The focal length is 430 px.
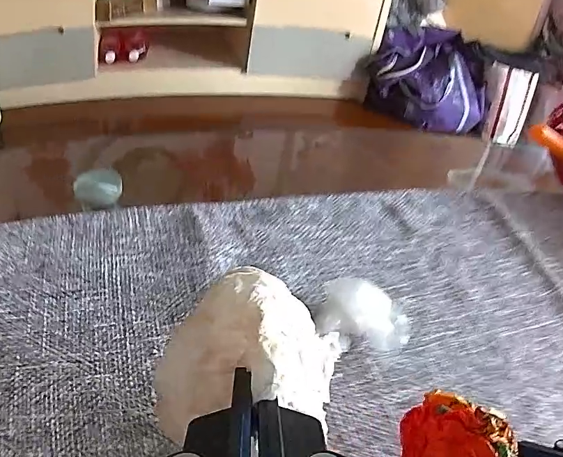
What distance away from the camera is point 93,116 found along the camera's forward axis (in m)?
1.251

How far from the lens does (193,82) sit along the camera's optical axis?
1.396m

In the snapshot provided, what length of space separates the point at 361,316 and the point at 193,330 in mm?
137

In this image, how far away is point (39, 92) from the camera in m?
1.220

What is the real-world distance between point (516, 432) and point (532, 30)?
1.897 metres

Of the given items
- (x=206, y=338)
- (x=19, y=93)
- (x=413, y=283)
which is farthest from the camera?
(x=19, y=93)

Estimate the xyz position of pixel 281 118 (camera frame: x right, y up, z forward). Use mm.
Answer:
(4, 371, 1414)

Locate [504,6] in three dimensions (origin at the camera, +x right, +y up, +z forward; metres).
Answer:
(0.971, 0.987, 1.506)

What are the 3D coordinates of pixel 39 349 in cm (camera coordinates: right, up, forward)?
(-14.3, -6.9, 21.7)

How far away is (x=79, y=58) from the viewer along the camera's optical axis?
1.204 metres

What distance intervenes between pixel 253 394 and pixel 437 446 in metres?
0.118

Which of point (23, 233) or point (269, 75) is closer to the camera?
point (23, 233)

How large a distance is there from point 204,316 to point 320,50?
4.821 ft

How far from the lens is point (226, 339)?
12.7 cm

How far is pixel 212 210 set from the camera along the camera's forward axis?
1.098 feet

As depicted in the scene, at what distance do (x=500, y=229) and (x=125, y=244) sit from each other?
352 millimetres

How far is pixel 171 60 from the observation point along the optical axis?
4.576 ft

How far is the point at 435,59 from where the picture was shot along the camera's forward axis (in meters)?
1.524

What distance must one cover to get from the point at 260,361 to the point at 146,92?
1.428m

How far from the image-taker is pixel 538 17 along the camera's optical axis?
1.466m

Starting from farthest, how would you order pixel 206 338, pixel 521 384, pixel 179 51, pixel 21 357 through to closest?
pixel 179 51, pixel 521 384, pixel 21 357, pixel 206 338

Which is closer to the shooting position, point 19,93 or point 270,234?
point 270,234

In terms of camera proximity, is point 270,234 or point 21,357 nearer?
point 21,357
